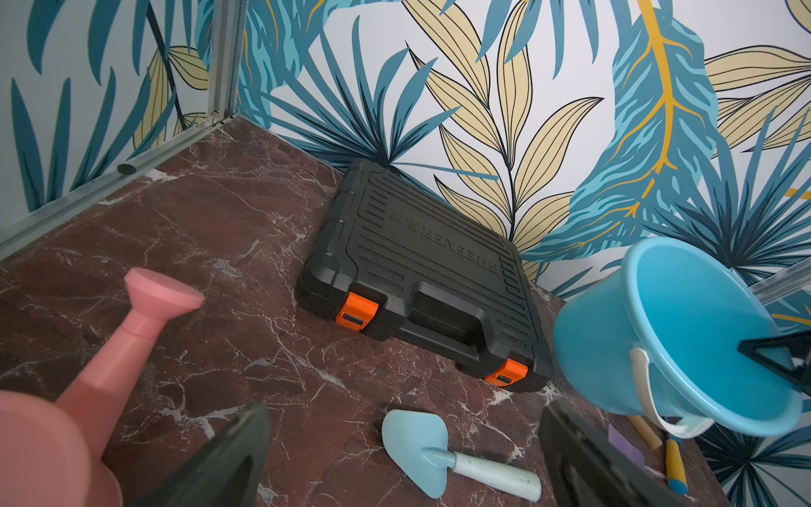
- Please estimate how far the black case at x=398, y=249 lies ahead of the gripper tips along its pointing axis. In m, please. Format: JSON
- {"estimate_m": 0.281}
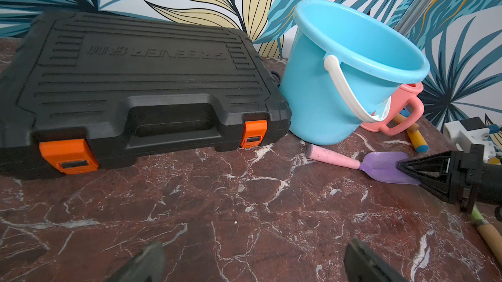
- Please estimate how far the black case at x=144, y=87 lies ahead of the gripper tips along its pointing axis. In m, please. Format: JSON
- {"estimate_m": 0.200}
